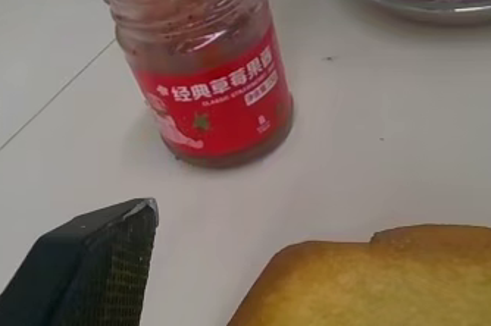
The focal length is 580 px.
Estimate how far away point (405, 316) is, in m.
0.163
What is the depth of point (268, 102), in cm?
23.2
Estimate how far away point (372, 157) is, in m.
0.241
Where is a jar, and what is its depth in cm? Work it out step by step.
Location: (199, 47)
Edge pixels: (133, 71), (272, 28)
Size in pixels = √((272 − 133)² + (71 − 28)²) = 145 px
Actual size ≈ 5.4 cm
Depth = focal length × actual size ÷ size in pixels = 580 × 5.4 ÷ 145 = 21.6 cm
